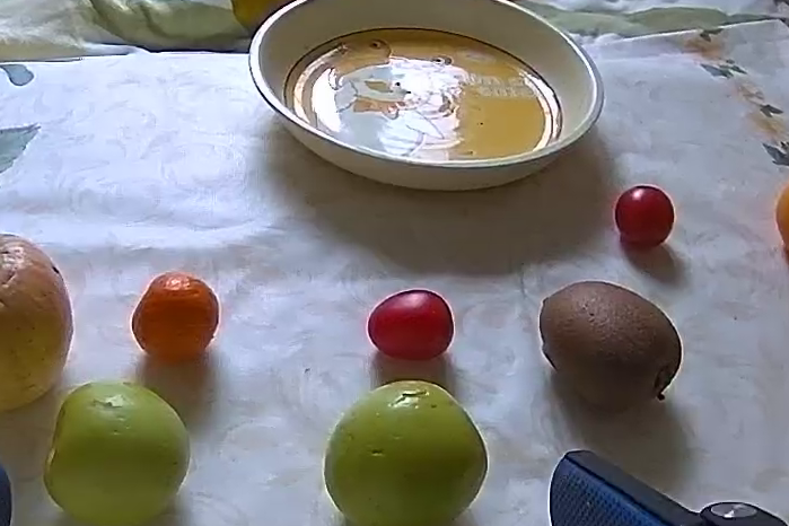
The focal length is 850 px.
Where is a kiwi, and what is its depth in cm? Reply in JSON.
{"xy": [608, 340], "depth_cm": 30.6}
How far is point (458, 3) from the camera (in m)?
0.513
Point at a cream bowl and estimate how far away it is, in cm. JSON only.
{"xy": [333, 14], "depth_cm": 51.1}
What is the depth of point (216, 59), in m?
0.516
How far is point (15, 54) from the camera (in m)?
0.830
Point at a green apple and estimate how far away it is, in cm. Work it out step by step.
Pixel: (408, 457)
Edge pixels: (337, 505), (469, 418)
Apparent span = √((469 − 337)² + (505 − 418)²) = 158 px
True span ≈ 5.3 cm
Depth = focal length × true span ÷ apparent span = 850 × 5.3 ÷ 158 = 28.5 cm
